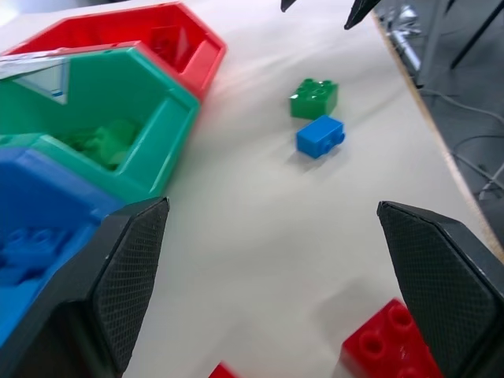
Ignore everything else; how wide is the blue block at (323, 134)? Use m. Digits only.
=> 0.025
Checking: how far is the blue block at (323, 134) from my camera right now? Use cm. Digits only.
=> 22.6
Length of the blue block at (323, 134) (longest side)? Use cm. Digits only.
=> 3.7
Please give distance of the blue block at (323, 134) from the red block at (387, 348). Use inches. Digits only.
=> 5.9
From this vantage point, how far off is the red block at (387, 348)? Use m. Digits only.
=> 0.115
